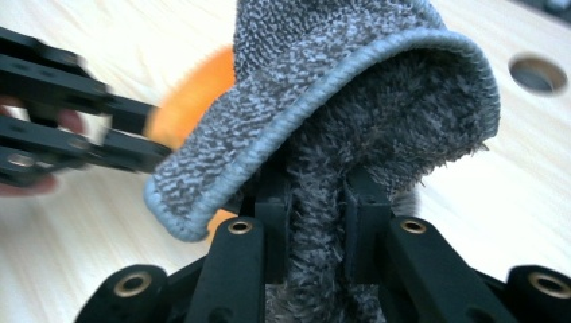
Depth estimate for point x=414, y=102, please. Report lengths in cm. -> approx. 9.4 centimeters
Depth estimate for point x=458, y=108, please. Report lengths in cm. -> approx. 9.1 centimeters
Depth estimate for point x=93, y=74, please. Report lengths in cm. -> approx. 29.9 centimeters
